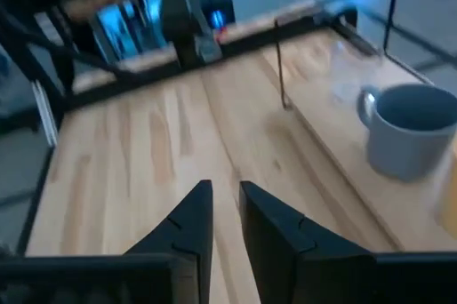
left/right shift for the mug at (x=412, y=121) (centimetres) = 25.3 right
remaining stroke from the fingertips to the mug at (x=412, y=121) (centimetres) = 25.8
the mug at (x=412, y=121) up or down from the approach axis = down
